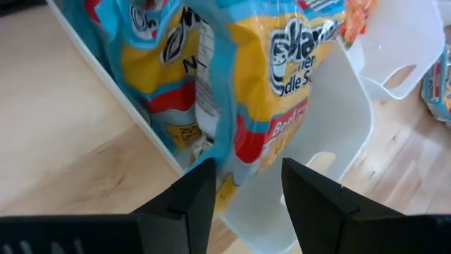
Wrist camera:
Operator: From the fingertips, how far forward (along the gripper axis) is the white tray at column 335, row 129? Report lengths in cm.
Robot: 7.4cm
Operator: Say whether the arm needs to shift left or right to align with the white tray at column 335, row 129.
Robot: right
